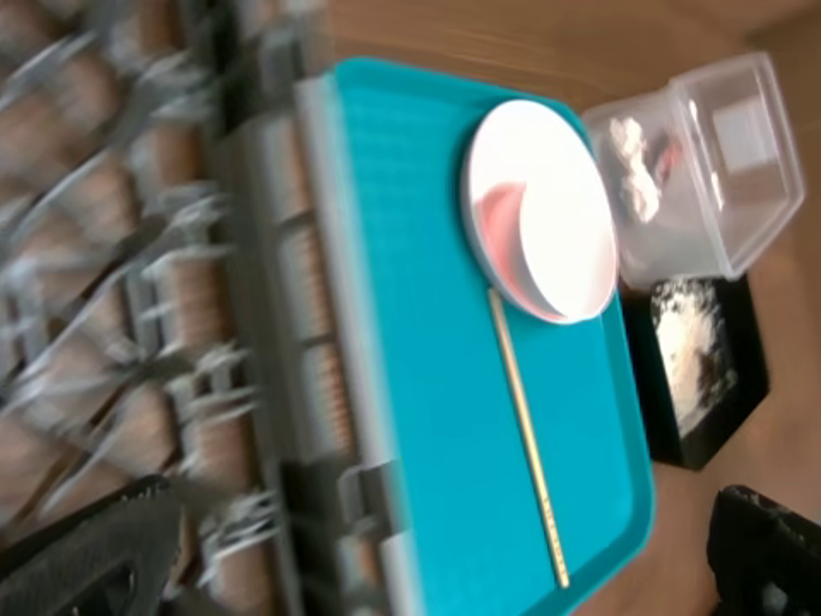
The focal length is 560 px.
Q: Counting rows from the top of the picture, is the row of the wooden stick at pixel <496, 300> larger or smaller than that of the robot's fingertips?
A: smaller
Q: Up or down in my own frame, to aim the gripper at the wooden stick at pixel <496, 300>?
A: down
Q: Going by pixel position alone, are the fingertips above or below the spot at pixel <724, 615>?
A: above
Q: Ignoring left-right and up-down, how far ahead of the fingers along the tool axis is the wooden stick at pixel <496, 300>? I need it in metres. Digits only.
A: 0.311
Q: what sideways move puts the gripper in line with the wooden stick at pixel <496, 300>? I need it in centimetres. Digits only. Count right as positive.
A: 3.8
